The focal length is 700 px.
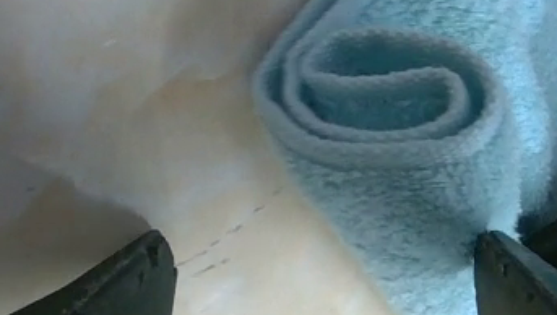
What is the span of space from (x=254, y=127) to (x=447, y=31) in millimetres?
49

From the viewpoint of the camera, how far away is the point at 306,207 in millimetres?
181

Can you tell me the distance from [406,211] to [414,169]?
0.045ft

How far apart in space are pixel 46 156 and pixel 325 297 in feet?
0.335

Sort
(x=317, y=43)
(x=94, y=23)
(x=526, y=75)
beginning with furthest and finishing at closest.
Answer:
1. (x=526, y=75)
2. (x=317, y=43)
3. (x=94, y=23)

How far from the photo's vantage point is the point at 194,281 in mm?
166

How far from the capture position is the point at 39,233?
0.134 metres

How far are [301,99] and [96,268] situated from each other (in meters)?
0.053

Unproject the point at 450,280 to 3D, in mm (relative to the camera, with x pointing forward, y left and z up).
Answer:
(171, -43, -30)

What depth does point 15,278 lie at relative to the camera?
134 millimetres

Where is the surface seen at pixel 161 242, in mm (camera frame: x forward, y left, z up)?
(143, 23, -17)

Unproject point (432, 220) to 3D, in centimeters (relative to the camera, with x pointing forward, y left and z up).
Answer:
(15.1, -3.4, -1.4)

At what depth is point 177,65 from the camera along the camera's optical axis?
13.8 cm

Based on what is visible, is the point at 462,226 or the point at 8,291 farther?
the point at 462,226

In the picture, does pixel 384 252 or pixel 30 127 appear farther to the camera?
pixel 384 252

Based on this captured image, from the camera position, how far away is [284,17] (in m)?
0.150

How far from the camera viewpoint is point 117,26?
12.6 centimetres

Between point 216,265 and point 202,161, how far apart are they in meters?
0.030

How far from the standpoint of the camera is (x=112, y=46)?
0.417 feet

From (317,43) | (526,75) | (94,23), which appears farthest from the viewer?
(526,75)

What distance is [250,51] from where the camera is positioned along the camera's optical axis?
0.486 ft

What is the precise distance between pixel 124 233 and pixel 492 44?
9.6cm

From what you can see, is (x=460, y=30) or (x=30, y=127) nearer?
(x=30, y=127)
